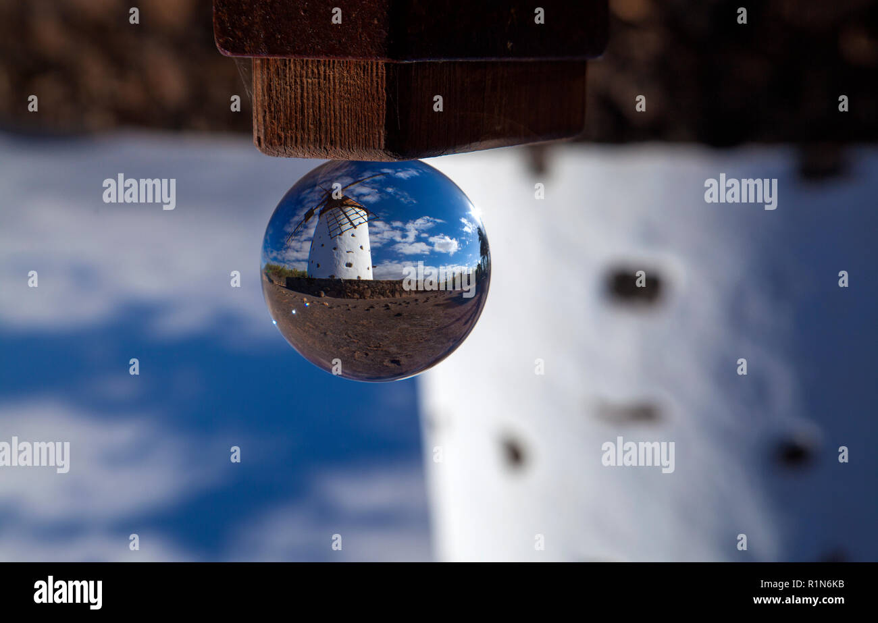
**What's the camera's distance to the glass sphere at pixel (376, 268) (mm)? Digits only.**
402

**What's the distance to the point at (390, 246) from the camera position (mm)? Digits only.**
401

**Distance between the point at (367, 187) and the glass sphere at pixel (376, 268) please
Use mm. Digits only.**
29

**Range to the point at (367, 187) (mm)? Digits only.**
408

